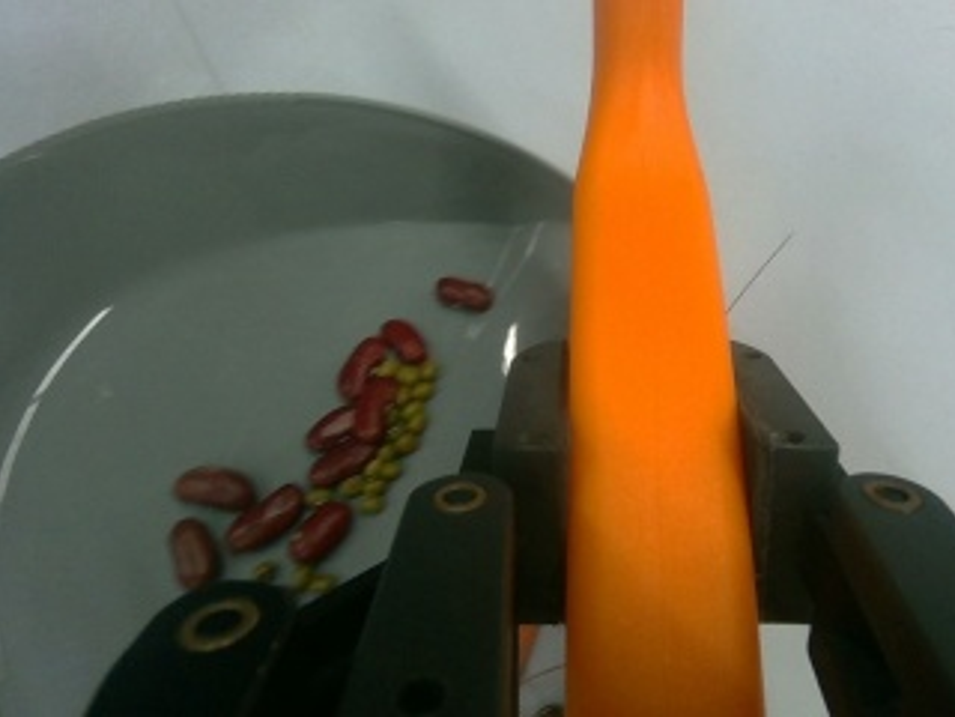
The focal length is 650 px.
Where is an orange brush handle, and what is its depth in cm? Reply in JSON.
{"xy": [661, 593], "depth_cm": 7.4}
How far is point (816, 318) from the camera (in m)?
0.167
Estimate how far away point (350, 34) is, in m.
0.218
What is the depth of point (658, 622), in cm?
7.3
